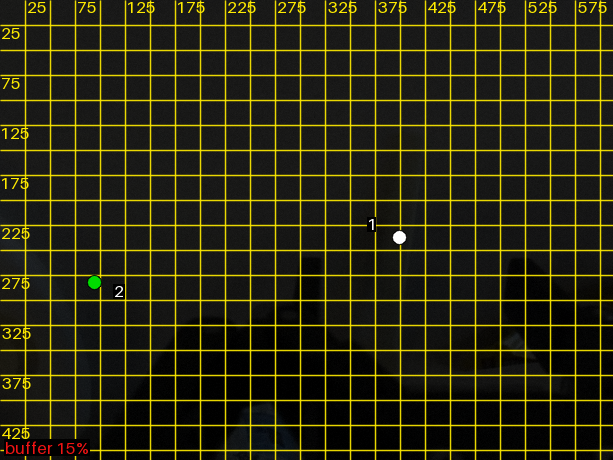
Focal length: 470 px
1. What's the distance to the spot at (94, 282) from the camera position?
204 mm
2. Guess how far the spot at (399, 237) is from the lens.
191 mm
